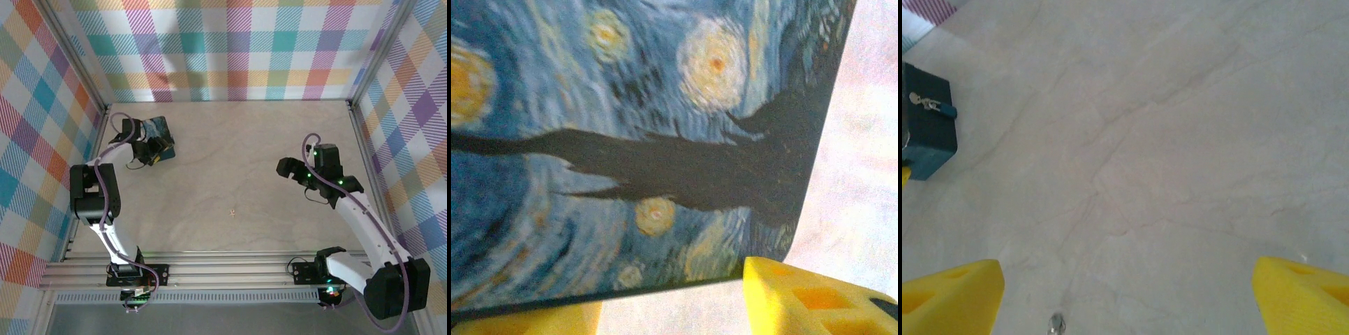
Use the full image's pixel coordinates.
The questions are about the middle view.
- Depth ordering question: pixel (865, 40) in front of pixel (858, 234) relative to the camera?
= yes
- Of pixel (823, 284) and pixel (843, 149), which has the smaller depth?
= pixel (823, 284)
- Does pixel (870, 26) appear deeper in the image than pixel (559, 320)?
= yes
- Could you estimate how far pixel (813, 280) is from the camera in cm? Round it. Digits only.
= 7
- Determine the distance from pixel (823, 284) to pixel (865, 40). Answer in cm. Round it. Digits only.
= 29
